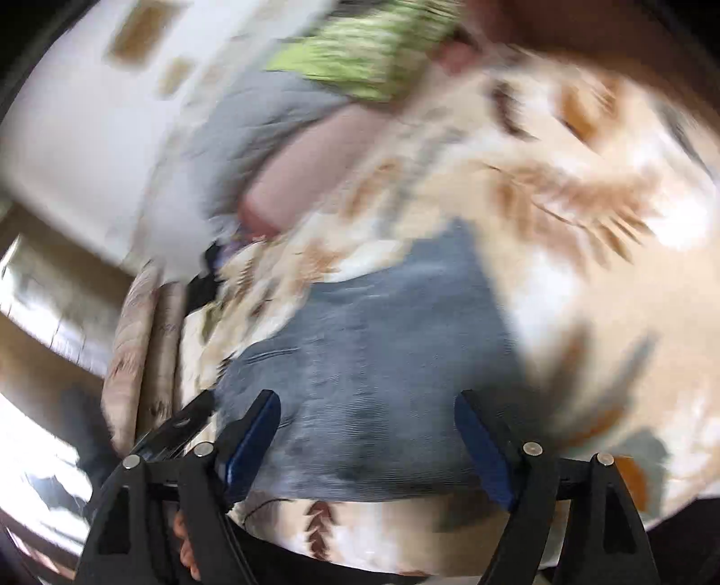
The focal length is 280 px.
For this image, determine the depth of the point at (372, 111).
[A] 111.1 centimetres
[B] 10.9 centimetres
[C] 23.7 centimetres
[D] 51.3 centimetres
[D] 51.3 centimetres

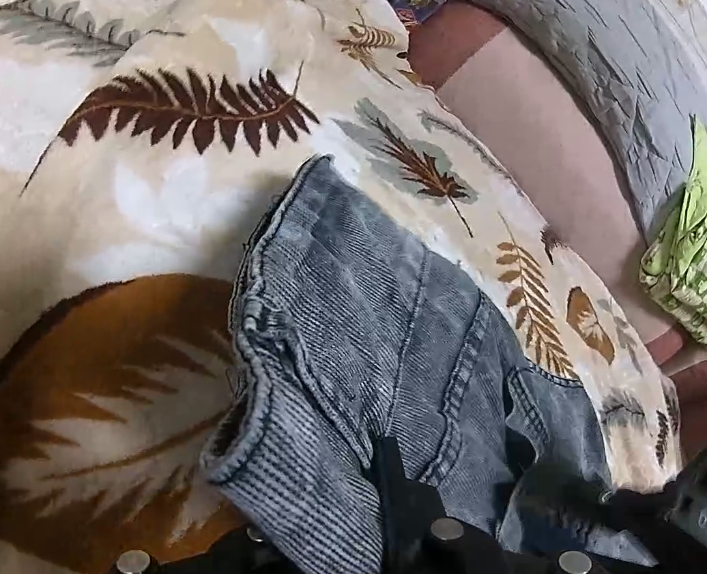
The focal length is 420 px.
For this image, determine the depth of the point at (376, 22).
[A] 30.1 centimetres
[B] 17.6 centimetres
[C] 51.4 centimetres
[C] 51.4 centimetres

